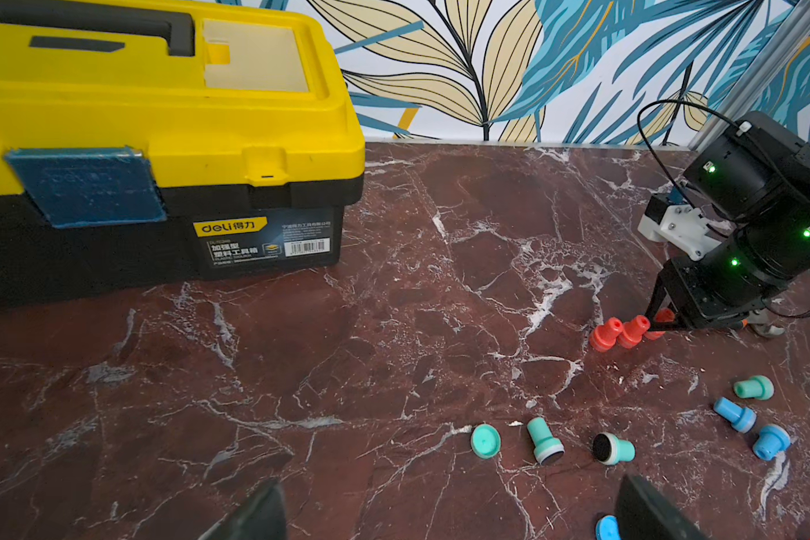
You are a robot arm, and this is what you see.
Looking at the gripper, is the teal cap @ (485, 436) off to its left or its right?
Right
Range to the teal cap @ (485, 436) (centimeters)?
35.7 cm
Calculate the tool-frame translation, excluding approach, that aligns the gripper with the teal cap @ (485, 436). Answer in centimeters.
3.1 cm right, 19.9 cm down
